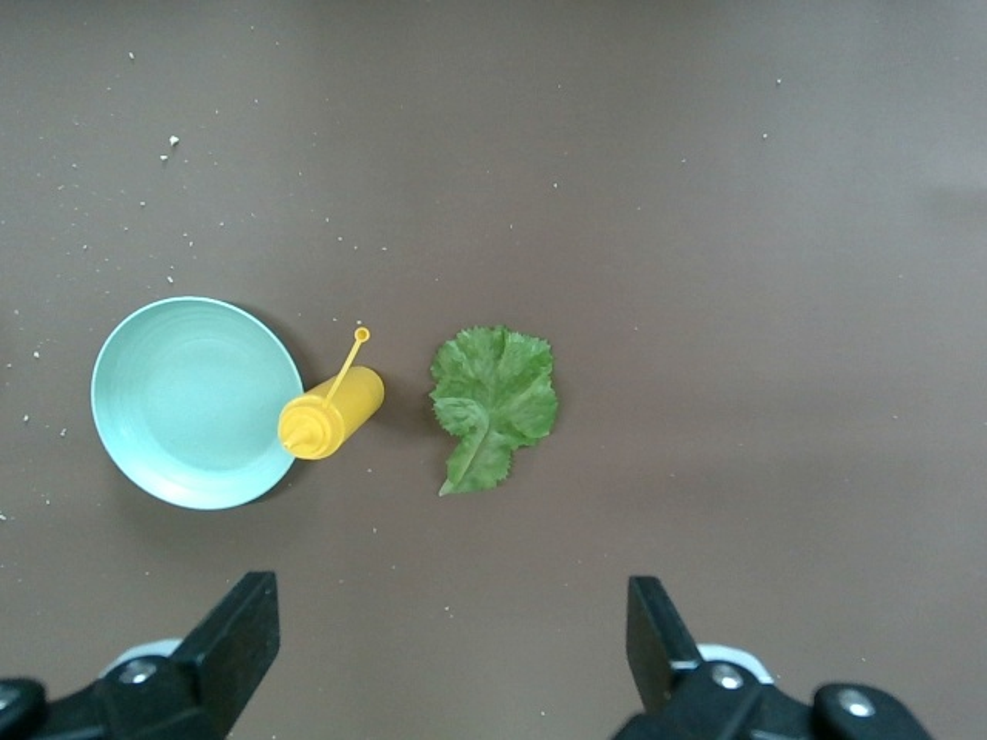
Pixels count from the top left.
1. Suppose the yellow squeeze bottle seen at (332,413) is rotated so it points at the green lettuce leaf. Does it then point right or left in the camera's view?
Right
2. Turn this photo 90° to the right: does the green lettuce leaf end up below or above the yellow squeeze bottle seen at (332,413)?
Below
